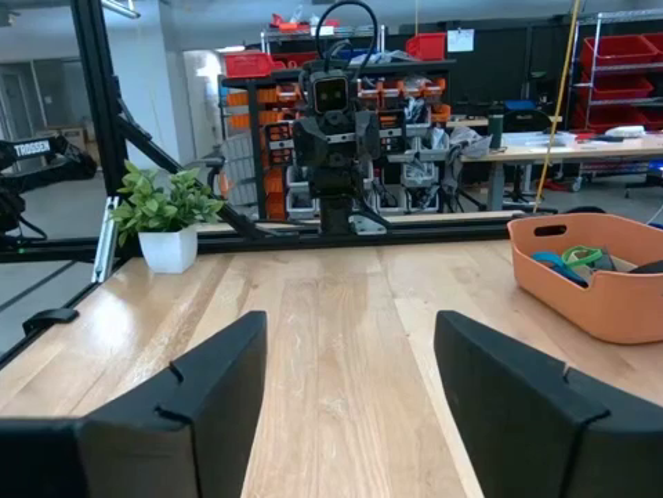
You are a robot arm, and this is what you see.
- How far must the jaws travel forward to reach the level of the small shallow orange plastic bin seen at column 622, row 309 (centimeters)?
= 26.9
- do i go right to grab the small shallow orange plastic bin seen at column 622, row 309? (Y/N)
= Y.
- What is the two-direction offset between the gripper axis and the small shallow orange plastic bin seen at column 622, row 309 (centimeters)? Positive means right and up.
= 27.9, -13.7
